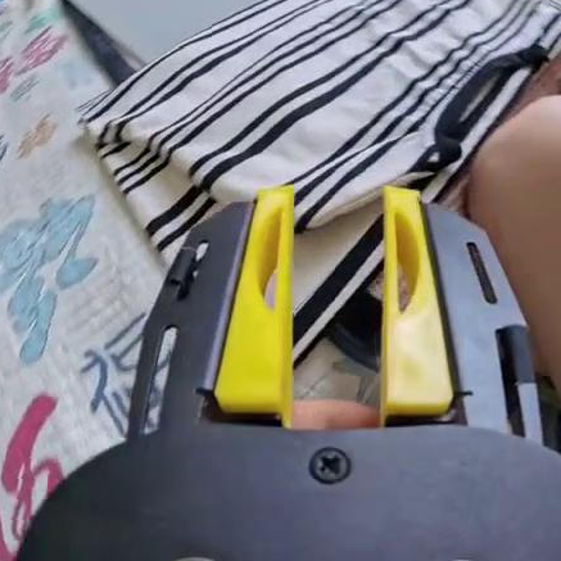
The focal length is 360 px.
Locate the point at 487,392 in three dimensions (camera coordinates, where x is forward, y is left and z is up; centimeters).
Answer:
(6.4, -3.9, -2.4)

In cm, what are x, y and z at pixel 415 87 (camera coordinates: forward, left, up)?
(30.5, -13.3, 18.9)

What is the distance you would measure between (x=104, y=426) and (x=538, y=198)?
1.139 feet

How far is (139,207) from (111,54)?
1.114ft

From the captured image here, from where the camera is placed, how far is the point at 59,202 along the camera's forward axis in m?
0.37

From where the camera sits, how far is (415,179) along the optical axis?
26.0cm

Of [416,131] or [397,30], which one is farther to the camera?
[397,30]

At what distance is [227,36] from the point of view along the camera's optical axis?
1.311ft

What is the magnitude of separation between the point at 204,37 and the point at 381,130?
0.980 ft

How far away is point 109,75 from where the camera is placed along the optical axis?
0.44 metres

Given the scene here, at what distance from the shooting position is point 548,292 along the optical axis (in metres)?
0.19

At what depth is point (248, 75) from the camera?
35.8 cm

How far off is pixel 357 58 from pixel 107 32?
1.576 ft

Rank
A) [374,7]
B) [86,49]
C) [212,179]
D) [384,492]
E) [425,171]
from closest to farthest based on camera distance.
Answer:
[384,492] → [425,171] → [212,179] → [374,7] → [86,49]

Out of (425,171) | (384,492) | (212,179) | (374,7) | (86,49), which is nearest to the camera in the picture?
(384,492)

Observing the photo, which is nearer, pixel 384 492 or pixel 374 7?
pixel 384 492

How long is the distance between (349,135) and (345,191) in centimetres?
6.9

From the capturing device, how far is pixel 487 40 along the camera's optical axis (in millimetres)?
312

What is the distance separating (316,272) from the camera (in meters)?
0.26

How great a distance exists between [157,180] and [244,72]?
6.31 inches

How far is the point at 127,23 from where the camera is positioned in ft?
1.63

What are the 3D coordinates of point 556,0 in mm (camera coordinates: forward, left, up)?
(361, -474, 458)

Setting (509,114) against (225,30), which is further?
(225,30)
